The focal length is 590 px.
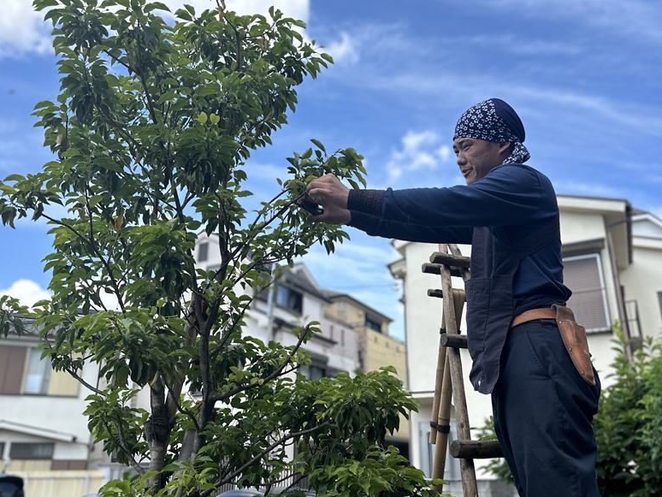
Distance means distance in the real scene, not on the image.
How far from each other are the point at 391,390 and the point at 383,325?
1356 inches

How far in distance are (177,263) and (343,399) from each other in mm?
1118

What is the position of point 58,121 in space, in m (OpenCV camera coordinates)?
(-1.64, -0.77, 3.66)

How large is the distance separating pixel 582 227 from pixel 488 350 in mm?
13567

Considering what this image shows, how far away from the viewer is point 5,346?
22.9 meters

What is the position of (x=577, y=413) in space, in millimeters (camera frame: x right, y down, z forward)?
(923, 618, 2154)

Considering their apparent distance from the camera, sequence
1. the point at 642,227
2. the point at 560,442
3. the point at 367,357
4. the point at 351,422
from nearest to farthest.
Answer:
the point at 560,442
the point at 351,422
the point at 642,227
the point at 367,357

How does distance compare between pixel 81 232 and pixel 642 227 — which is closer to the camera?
pixel 81 232

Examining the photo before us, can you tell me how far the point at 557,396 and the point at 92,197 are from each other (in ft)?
9.34

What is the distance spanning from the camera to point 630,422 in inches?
309

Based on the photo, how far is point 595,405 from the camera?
224cm

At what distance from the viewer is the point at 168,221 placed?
9.95ft

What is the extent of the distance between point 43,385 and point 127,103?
2241 centimetres

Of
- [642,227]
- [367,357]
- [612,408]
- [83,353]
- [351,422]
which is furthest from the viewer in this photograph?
[367,357]

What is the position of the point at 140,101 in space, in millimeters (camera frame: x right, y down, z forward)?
(-1244, -965, 3950)

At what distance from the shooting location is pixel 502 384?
2.34m

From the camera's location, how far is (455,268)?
4.09 metres

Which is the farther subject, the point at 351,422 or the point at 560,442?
the point at 351,422

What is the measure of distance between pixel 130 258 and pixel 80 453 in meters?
21.9

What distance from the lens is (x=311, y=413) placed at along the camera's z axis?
138 inches

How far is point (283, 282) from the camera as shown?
25646 mm

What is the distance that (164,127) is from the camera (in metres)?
3.33

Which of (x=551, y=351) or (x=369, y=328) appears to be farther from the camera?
(x=369, y=328)
